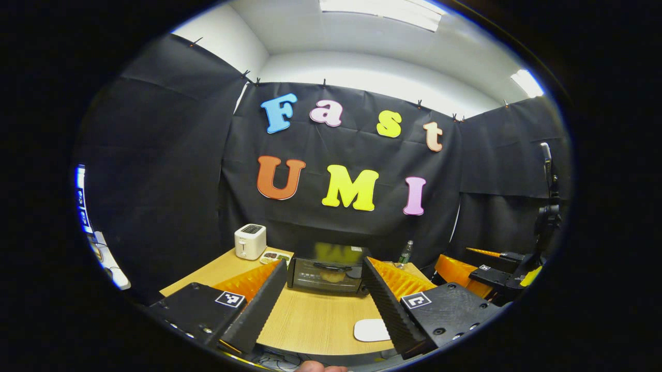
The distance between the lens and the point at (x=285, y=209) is 943 mm.
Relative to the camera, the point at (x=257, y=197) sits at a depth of 928 mm.
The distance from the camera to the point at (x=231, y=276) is 485 mm.
